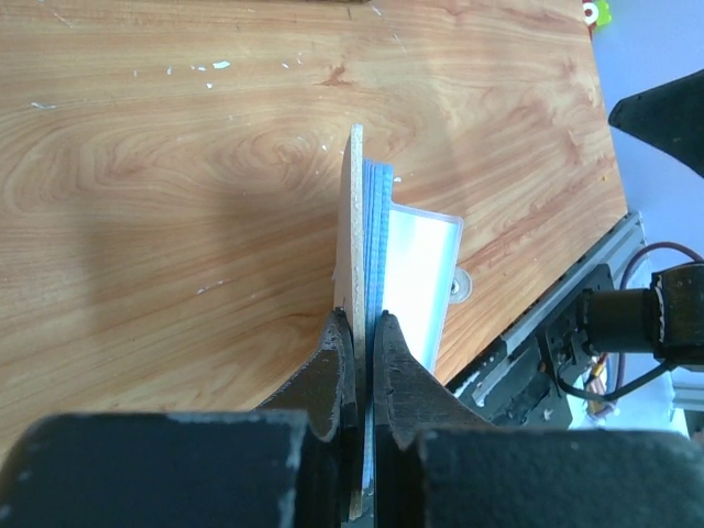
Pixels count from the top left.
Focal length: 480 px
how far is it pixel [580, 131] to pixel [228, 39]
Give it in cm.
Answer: 46.3cm
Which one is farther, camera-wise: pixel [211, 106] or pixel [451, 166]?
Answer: pixel [451, 166]
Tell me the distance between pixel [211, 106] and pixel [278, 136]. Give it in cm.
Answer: 3.6cm
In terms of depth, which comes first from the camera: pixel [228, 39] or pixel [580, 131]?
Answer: pixel [228, 39]
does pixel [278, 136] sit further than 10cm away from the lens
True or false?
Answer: true
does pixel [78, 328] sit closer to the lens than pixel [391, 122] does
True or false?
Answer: true
